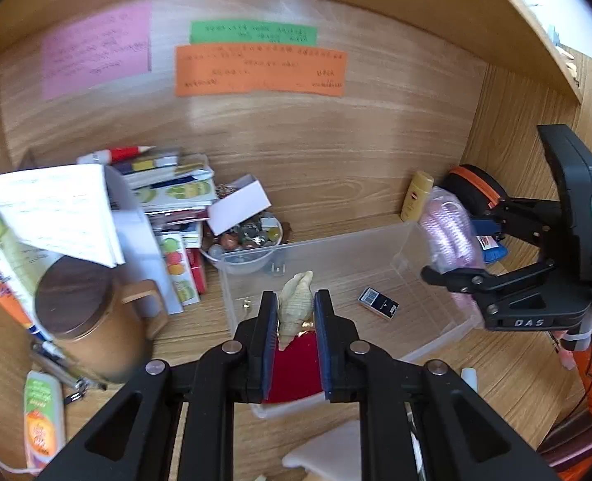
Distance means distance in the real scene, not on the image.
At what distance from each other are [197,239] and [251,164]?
131 millimetres

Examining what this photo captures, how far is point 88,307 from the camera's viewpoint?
0.134 meters

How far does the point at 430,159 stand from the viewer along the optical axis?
41.2 cm

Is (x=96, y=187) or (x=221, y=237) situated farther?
(x=221, y=237)

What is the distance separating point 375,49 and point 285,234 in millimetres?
288

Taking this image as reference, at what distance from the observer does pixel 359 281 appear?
13.03 inches

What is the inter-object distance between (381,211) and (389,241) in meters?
0.150

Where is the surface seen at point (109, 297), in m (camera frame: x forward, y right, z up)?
(0.152, -0.142, -0.044)

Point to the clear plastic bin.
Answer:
(339,244)

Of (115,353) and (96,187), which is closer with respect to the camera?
(96,187)

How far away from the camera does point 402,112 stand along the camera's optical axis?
0.332 meters

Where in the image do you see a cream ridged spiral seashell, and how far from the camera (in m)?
(296, 298), 0.127 m

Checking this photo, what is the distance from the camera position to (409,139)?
0.370 meters

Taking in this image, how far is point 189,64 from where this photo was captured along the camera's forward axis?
207mm

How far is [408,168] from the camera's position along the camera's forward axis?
0.411 meters

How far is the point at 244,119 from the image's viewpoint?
0.273m

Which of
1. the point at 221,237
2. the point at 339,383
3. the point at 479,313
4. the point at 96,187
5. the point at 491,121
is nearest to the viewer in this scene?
the point at 339,383

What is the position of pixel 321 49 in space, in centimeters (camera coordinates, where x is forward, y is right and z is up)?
(23.9, 3.0, 22.6)

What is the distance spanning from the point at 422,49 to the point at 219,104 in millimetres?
304
